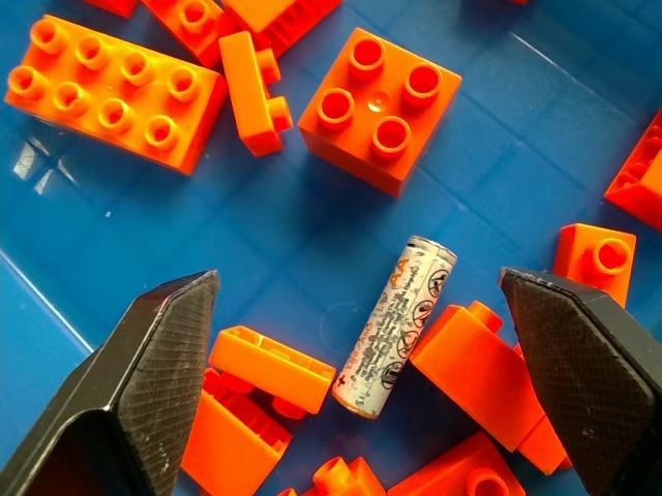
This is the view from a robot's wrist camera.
> Depth reading at the spot at pixel (x=58, y=296)? In cm, please. Leave out the unit.
12.6
> I need the actual distance from the spot at pixel (x=203, y=99) to the spot at pixel (x=590, y=19), not the on-screen one. In cm, please. Leave out the unit.
11.8
> The spot at pixel (x=85, y=207) to the spot at pixel (x=57, y=324), how far? In cm, please. Leave out the unit.
3.7
> Depth reading at the spot at pixel (x=250, y=158)? In cm, please. Leave out the unit.
12.5
> For this image, determine the depth of the spot at pixel (x=57, y=324). In cm, please. Leave out the unit.
12.1
> How far does the spot at pixel (x=85, y=207) lie from the point of view of this shot? In cm, please. Leave out the unit.
12.9
> Depth of the spot at pixel (x=590, y=19) from the viewer? In cm, please. Leave out the unit.
12.0
> What's the z-distance of the spot at pixel (x=72, y=155) from the camera? In cm, please. Leave out the unit.
13.1
